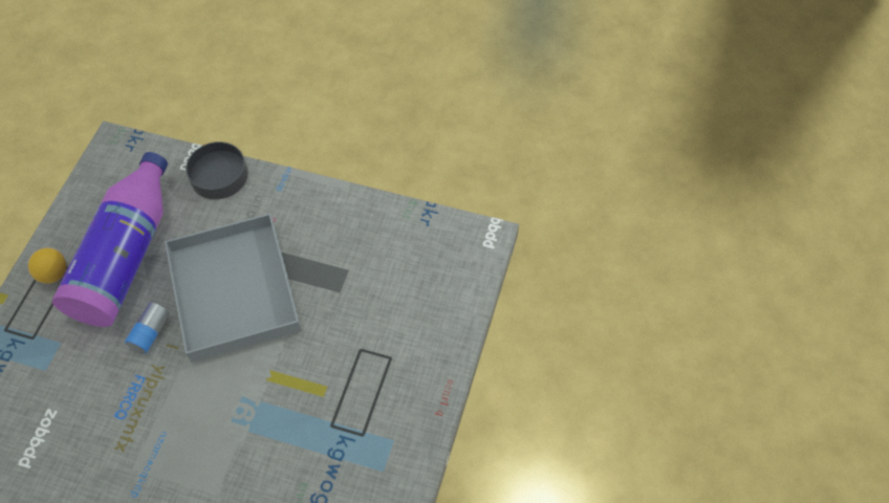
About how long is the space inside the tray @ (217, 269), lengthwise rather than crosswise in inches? 5.6 in
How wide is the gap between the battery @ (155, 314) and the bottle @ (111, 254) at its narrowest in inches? 0.9 in
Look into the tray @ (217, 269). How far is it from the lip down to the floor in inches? 0.9 in
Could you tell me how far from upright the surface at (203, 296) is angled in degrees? 90 deg
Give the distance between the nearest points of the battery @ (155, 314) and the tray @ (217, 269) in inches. 0.4 in
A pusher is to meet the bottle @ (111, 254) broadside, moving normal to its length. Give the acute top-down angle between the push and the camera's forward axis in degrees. 77 deg
